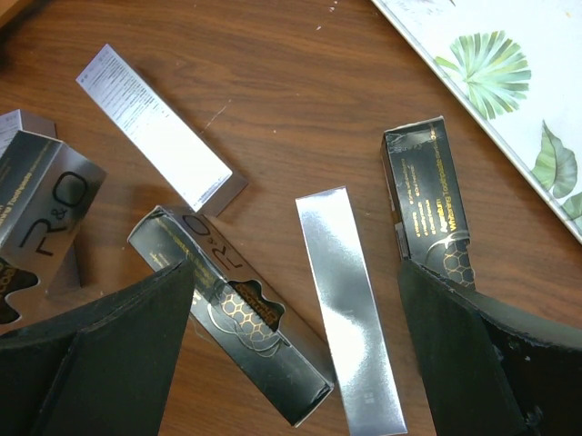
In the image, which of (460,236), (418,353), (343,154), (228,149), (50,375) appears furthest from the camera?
(228,149)

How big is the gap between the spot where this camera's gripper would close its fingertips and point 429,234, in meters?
0.121

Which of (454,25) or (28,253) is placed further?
(454,25)

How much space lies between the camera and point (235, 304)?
0.836ft

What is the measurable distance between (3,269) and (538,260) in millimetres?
365

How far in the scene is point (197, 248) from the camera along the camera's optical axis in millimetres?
263

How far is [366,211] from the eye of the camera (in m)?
0.288

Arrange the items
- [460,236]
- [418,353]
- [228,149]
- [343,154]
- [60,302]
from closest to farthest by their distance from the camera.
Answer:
[418,353] < [460,236] < [343,154] < [228,149] < [60,302]

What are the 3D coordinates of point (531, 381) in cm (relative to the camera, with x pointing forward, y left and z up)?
(6.4, -4.3, -2.9)

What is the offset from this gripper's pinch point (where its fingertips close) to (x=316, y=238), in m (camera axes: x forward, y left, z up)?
(0.101, -0.014, 0.008)

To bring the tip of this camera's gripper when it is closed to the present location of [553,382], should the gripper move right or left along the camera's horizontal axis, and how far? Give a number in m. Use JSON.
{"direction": "right", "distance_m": 0.044}

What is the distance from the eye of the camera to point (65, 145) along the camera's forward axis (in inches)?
9.32

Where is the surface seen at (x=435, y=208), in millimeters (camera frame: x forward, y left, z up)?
(233, -89, 10)

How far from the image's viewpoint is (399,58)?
29.2cm

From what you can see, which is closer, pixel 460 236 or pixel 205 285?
pixel 460 236

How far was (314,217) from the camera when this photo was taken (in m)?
0.252

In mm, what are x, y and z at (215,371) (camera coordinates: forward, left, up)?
(303, 70, -126)

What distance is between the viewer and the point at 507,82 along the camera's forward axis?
26.8 centimetres

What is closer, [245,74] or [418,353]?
[418,353]

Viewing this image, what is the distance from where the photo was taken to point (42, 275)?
24.9cm

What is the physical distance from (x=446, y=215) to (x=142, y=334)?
7.68 inches

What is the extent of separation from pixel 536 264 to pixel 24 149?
0.370 meters

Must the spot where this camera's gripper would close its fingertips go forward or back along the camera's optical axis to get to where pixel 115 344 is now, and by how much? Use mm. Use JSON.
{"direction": "back", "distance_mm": 62}

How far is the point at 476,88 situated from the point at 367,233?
0.456 ft

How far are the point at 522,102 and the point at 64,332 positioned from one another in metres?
0.311

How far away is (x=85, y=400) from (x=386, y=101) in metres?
0.282

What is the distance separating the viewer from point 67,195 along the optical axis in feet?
0.820
